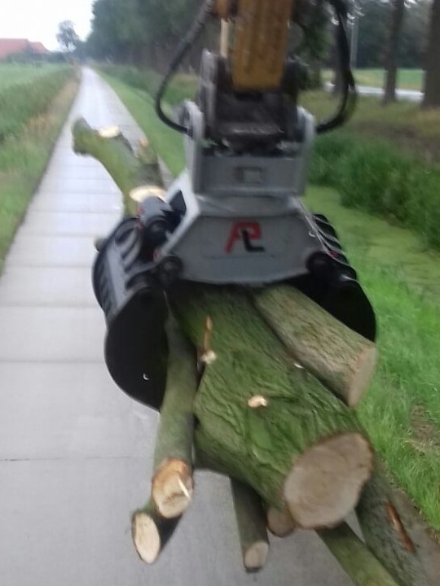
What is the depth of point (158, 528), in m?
2.941
